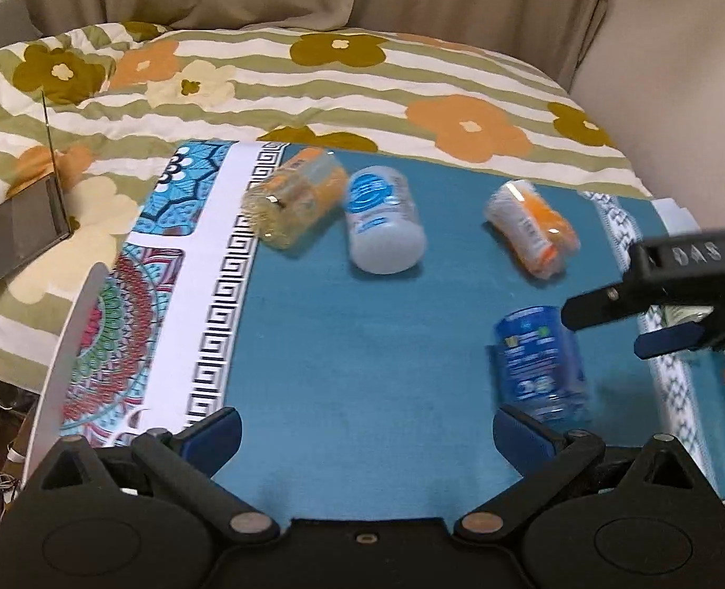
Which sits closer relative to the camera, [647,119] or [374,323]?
[374,323]

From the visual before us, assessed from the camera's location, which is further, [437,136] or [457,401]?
[437,136]

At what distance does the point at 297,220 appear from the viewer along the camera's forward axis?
30.6cm

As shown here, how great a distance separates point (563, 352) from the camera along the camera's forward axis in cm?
23.8

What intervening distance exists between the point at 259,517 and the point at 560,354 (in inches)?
9.18

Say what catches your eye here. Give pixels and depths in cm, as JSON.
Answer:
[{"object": "teal cloth", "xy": [353, 357], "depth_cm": 29.1}, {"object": "blue cup", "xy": [541, 364], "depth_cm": 23.8}]

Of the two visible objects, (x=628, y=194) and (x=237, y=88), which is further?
(x=237, y=88)

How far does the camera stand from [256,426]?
0.253 m

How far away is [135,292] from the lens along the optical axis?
29.7cm

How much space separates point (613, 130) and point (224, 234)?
1.294m

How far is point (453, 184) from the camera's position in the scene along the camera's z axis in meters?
0.413

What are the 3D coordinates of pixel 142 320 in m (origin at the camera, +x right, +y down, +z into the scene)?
(-0.180, 0.018, 0.285)

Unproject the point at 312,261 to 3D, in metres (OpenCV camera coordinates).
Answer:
(-0.043, -0.028, 0.334)

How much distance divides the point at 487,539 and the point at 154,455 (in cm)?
7.5

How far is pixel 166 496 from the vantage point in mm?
68

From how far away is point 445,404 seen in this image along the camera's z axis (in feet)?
0.915

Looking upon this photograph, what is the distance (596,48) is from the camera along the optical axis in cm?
103.1

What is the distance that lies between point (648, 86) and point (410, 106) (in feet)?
2.598
